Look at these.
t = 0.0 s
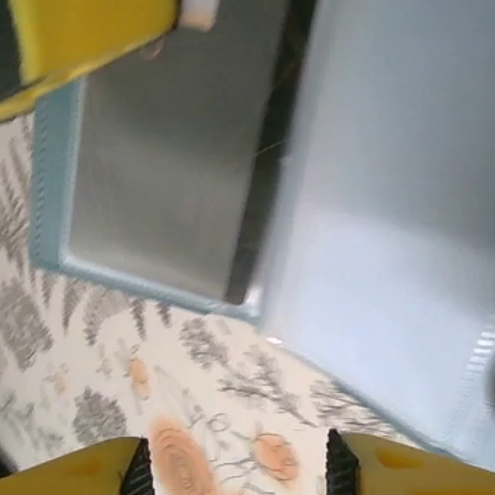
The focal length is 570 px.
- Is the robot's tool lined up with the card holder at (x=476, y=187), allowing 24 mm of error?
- no
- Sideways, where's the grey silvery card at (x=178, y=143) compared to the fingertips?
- left: 15 mm
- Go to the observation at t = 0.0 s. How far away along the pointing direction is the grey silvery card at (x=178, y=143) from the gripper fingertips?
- 74 mm
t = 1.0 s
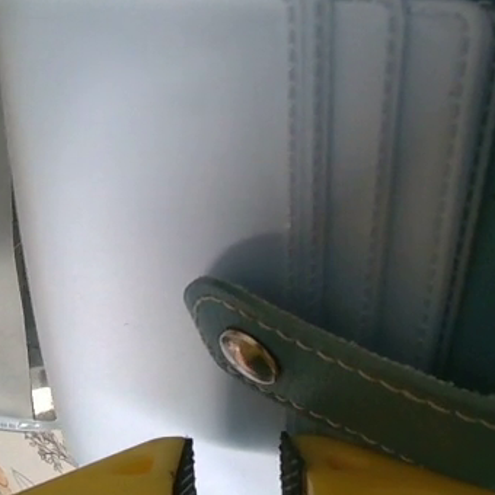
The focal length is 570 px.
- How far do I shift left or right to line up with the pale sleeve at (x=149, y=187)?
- left: 13 mm
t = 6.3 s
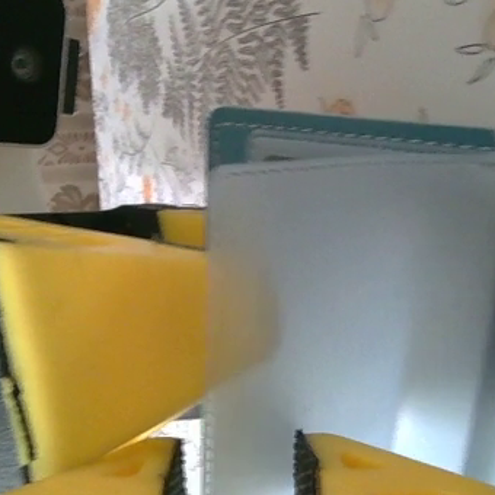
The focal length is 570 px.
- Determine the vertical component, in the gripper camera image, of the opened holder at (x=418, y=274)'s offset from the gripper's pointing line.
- up: 26 mm
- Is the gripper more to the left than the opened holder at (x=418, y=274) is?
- yes
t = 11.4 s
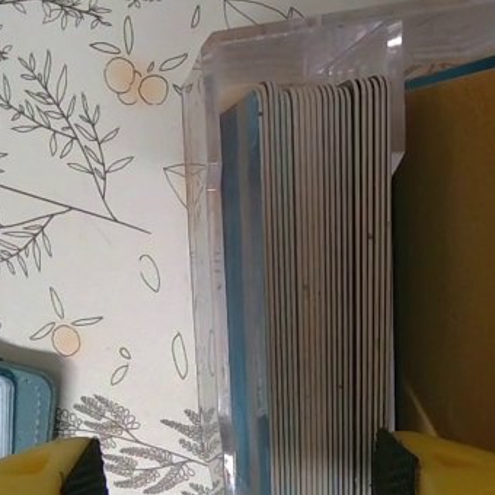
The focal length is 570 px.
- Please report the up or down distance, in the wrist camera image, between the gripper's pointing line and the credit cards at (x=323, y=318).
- up: 23 mm
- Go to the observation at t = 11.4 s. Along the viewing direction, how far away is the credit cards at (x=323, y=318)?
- 91 mm
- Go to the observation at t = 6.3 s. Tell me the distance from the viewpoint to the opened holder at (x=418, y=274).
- 98 mm
